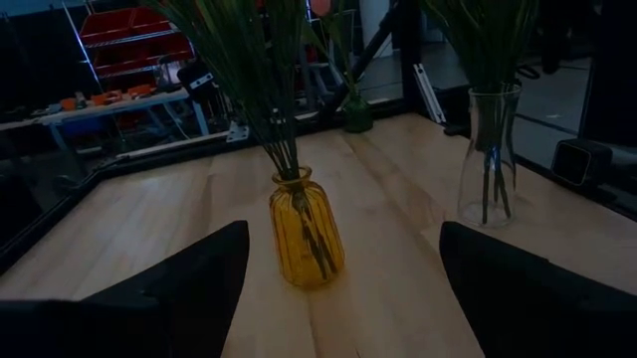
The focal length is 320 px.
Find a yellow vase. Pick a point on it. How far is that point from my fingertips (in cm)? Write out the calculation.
Where the fingertips would meet: at (350, 238), depth ≈ 11.0 cm
Yellow vase: at (311, 254), depth ≈ 30.6 cm
Forward = object depth - fingertip depth = 30.6 - 11.0 = 19.6 cm
Right of the fingertips ≈ -1.9 cm
Down from the fingertips ≈ 4.9 cm
Distance = sqrt(forward^2 + right^2 + down^2) = sqrt(19.6^2 + (-1.9)^2 + 4.9^2) = 20.3 cm
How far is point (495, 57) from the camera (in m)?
0.278
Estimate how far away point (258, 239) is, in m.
0.409
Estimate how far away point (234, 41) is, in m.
0.239
